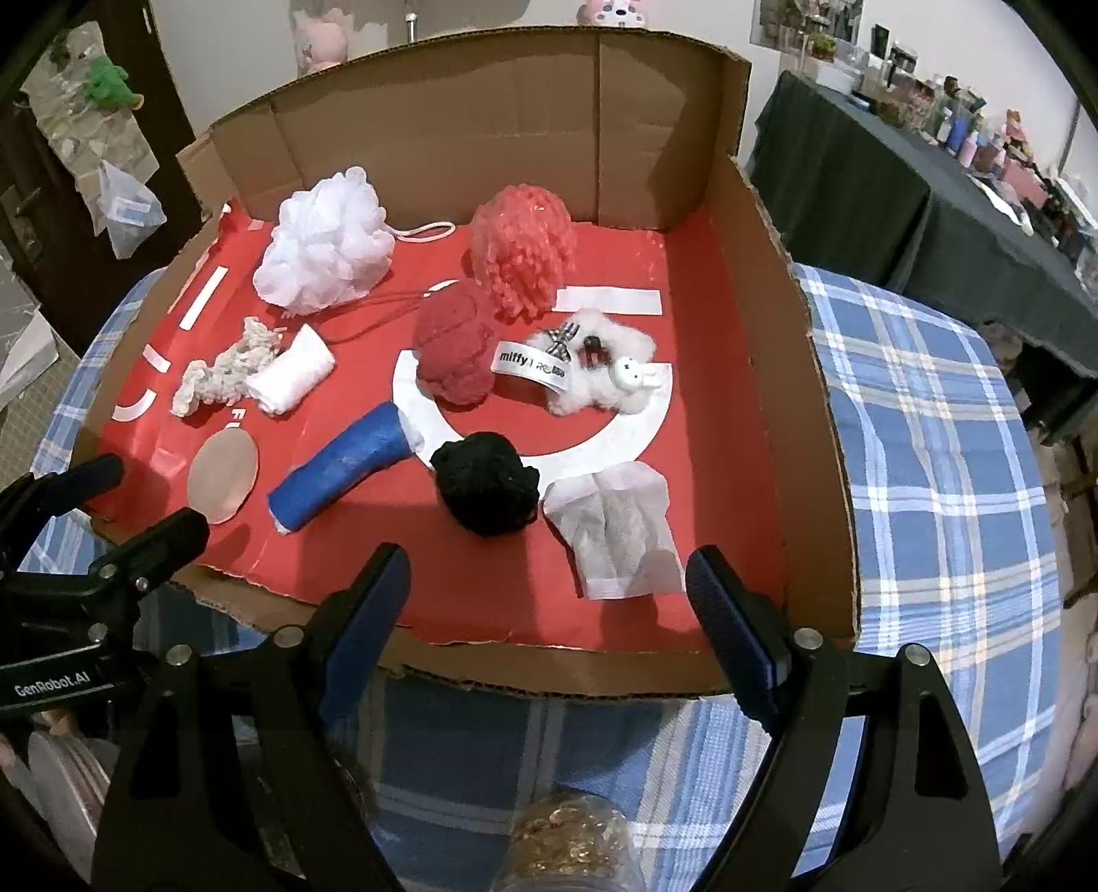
Would it be wrong to deny that the blue roll is to the left of the coral pouf, from the camera's perspective? yes
When passing the white pouch over to the blue roll, does the object travel leftward in the photo? yes
Does a band rising from the image's bottom edge touch the white pouch before it touches the red sponge? yes
If you crop this photo a little at a time from the bottom edge, which of the white pouch or the coral pouf gets cut off first? the white pouch
